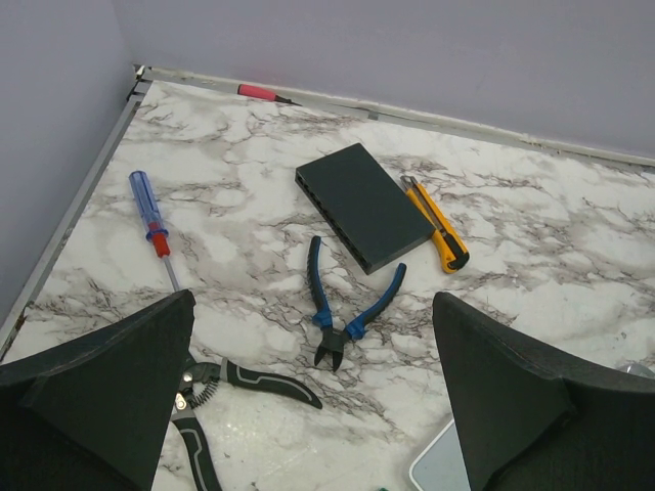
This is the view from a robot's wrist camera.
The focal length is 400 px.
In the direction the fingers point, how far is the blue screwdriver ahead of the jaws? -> 26 cm
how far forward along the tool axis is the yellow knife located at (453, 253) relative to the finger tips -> 22 cm
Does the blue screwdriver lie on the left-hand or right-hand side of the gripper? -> Left
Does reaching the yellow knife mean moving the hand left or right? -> Right
